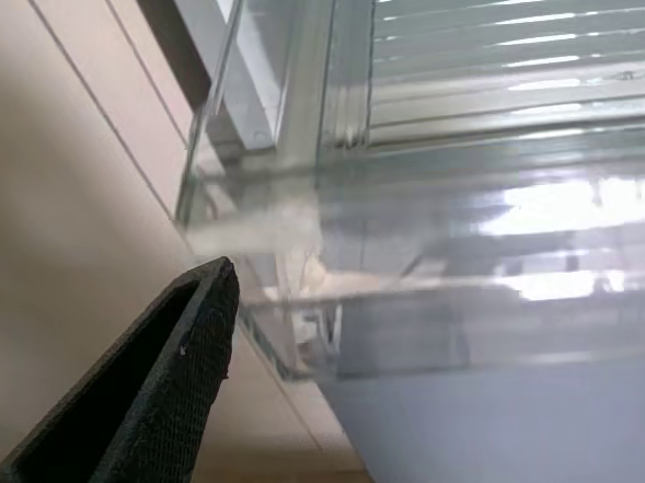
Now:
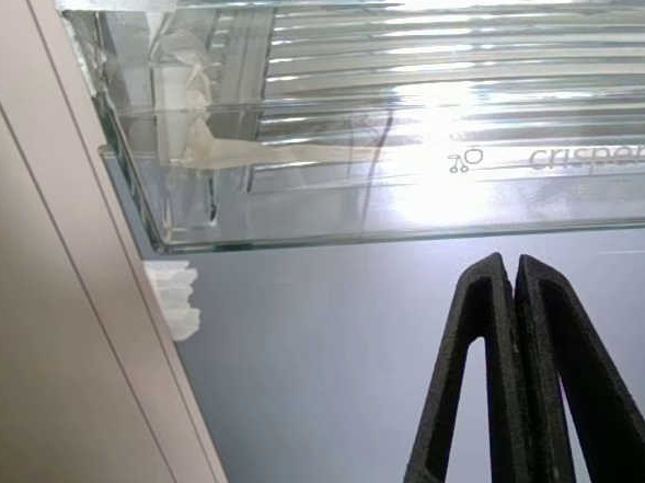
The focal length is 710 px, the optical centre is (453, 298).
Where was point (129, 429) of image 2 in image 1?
[257, 382]
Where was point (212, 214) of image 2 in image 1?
[331, 339]
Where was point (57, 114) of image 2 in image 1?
[175, 151]
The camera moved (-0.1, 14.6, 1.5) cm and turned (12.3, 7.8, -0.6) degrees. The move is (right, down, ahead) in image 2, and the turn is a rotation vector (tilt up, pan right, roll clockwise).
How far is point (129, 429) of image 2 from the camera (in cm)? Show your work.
Same point in image 1: (257, 382)
Lens distortion: small
Corrected for the turn = (257, 382) rotated by (-12.3, -7.8, 0.6) degrees = (133, 549)
Disparity in y = 549 − 429 = 120 px
Pixels from centre = 549 − 298 = 251 px
Depth = (focal length × move down − pixels from centre × move ahead) ÷ disparity = (710 × 14.6 − 251 × 1.5) ÷ 120 = (10366 − 376.5) ÷ 120 = 9989.5 ÷ 120 = 83.2 cm
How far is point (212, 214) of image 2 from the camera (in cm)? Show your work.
Same point in image 1: (331, 339)
Lens distortion: small
Corrected for the turn = (331, 339) rotated by (-12.3, -7.8, 0.6) degrees = (220, 499)
Disparity in y = 499 − 214 = 285 px
Pixels from centre = 499 − 298 = 201 px
Depth = (focal length × move down − pixels from centre × move ahead) ÷ disparity = (710 × 14.6 − 201 × 1.5) ÷ 285 = (10366 − 301.5) ÷ 285 = 10064.5 ÷ 285 = 35.3 cm
